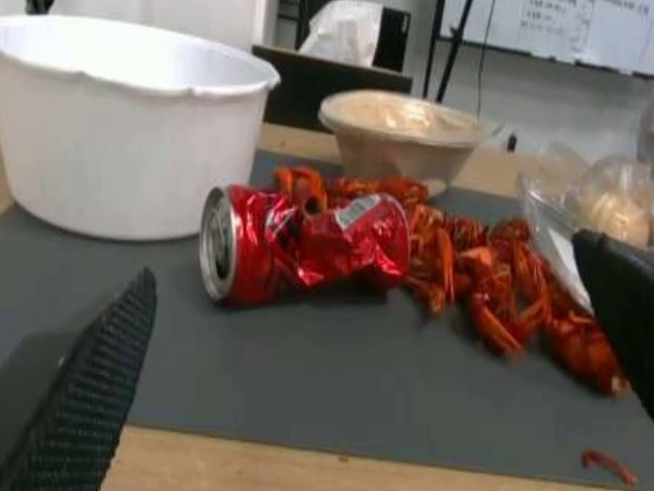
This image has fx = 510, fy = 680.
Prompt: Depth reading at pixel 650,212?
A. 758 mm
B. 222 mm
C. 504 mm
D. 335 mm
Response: C

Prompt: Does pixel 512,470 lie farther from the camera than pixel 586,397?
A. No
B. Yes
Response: A

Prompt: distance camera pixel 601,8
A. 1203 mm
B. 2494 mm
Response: B

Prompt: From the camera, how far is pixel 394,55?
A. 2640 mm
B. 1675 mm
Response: A

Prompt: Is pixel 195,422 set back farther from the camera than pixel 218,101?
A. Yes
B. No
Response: B

